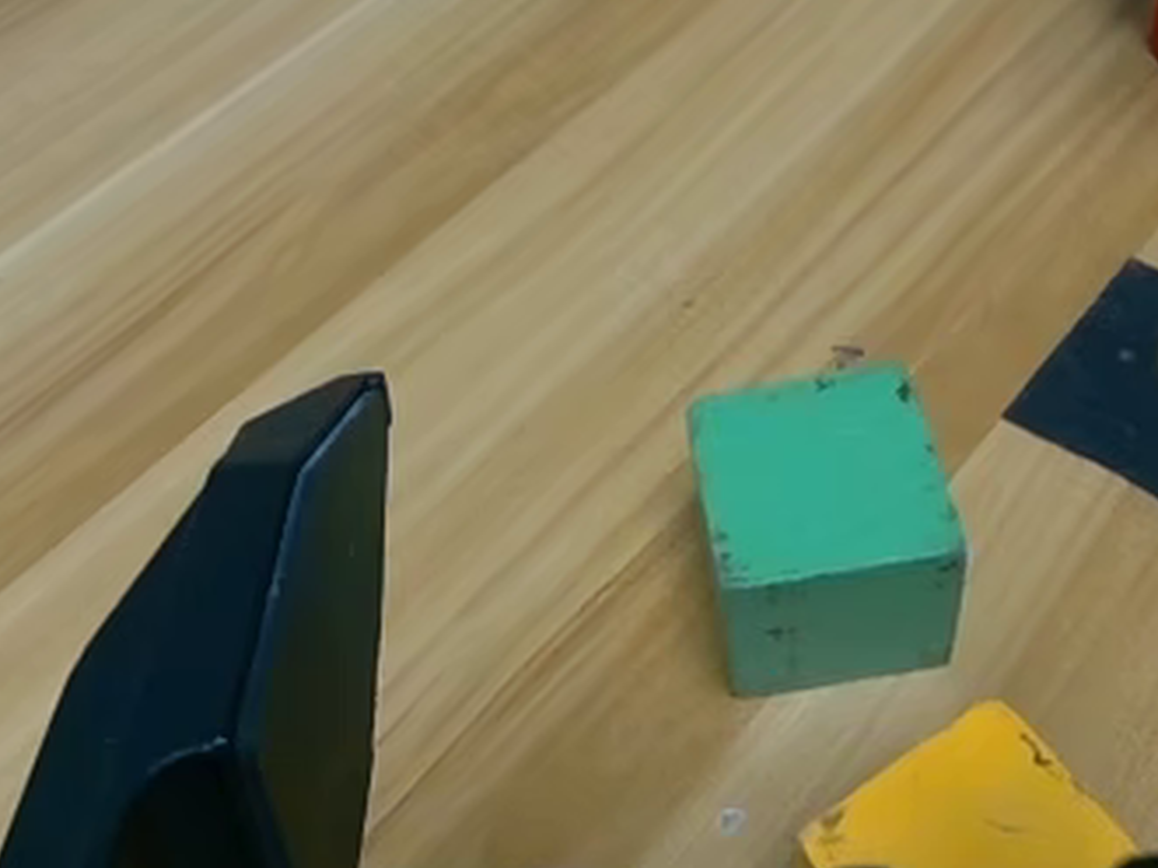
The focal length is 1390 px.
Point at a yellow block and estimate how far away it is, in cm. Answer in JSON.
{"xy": [977, 813], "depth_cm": 20.1}
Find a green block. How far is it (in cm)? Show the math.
Location: (837, 544)
Opposite edges: (807, 378), (859, 678)
Span in pixels = sqrt((859 - 807)^2 + (678 - 378)^2) = 304 px
Real span ≈ 5.4 cm
Depth = focal length * real span / span in pixels = 1390 * 5.4 / 304 = 24.7 cm
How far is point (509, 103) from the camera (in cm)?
36.0
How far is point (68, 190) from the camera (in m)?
0.35
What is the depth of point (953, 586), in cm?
22.8
